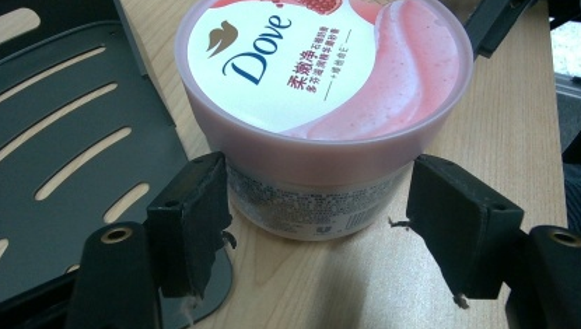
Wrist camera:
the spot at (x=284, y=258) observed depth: 14cm
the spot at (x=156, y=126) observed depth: 17cm
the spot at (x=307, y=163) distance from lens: 8cm
